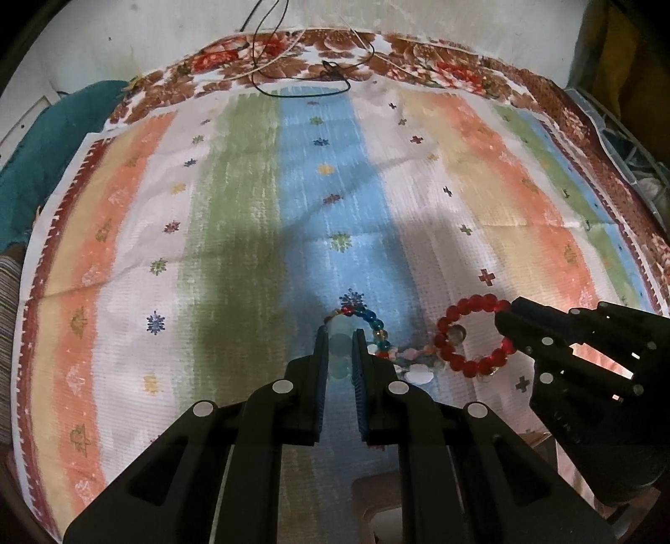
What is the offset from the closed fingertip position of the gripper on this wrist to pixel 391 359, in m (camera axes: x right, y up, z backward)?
(0.042, -0.032, -0.065)

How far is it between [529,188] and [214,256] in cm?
45.7

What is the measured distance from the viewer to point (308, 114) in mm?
353

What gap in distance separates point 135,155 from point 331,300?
0.436m

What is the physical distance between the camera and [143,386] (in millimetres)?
163

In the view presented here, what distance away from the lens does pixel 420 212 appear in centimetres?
26.4

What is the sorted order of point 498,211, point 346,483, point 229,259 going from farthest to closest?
point 498,211, point 229,259, point 346,483

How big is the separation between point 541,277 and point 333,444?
28.5 cm

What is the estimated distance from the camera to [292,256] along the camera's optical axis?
9.23 inches

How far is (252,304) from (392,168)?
226 mm

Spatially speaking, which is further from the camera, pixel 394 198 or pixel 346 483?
pixel 394 198

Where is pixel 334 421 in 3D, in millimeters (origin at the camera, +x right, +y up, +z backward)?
(-3, -109, -171)

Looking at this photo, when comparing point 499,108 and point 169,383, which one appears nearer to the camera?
point 169,383

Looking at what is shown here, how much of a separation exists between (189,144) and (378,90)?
0.362 m

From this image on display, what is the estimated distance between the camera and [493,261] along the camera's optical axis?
241 millimetres

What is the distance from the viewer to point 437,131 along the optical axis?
35.5 centimetres

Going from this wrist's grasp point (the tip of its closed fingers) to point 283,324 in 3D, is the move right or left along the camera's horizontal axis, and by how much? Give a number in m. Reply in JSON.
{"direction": "left", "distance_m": 0.046}

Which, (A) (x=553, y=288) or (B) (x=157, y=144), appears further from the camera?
(B) (x=157, y=144)

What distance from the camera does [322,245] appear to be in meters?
0.240

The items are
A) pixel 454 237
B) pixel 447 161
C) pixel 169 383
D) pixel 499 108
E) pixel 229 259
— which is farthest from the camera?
pixel 499 108

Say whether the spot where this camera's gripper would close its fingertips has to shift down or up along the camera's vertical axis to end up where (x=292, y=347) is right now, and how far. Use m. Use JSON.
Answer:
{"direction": "down", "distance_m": 0.022}

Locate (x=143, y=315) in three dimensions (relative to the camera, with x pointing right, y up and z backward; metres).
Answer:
(-0.189, -0.038, -0.193)

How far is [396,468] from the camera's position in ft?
0.507

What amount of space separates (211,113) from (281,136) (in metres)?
0.183

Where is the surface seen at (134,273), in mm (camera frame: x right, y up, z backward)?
(-220, 2, -212)

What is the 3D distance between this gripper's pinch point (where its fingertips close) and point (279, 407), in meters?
0.064

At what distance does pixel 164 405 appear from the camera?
0.159 m
